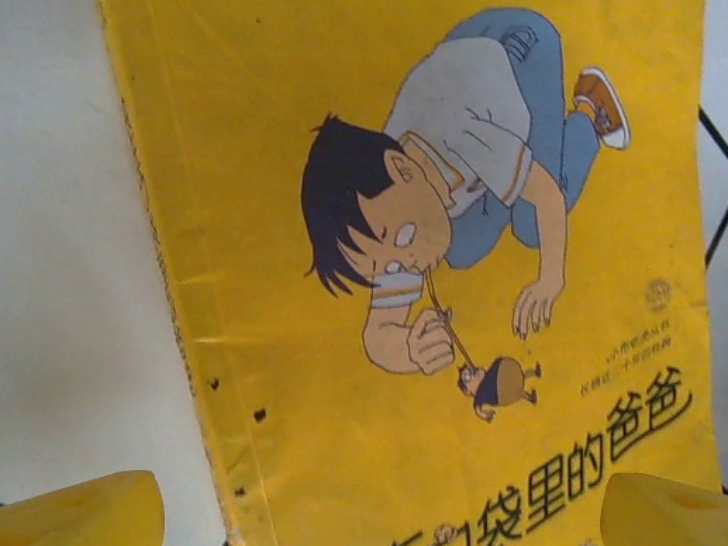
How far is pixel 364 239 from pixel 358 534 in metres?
0.066

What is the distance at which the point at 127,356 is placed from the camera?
0.367ft

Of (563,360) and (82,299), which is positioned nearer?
(82,299)

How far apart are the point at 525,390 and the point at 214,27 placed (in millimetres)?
108

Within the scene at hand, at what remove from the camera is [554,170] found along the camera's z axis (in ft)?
0.456

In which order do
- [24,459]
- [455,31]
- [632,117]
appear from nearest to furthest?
[24,459], [455,31], [632,117]

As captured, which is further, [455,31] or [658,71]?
[658,71]

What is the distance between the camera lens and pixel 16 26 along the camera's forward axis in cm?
10.4

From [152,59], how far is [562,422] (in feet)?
0.419

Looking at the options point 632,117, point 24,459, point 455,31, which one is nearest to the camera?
point 24,459

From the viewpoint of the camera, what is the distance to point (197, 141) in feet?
0.353

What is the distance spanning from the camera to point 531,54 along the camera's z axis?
13.3cm

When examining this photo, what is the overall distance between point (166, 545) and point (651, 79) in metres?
0.163

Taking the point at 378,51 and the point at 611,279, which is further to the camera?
the point at 611,279

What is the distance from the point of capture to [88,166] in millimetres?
109

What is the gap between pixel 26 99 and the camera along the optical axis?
104 millimetres

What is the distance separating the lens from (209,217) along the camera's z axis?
0.109 metres

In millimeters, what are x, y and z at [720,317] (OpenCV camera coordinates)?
(130, 16, 199)

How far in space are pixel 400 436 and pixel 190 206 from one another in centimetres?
6.8

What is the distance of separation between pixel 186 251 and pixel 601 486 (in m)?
0.126

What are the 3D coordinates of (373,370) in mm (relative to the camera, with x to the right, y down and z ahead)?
(2, 22, 123)

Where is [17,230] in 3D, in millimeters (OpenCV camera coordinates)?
(-64, -8, 104)

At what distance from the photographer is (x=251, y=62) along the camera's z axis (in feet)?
0.363
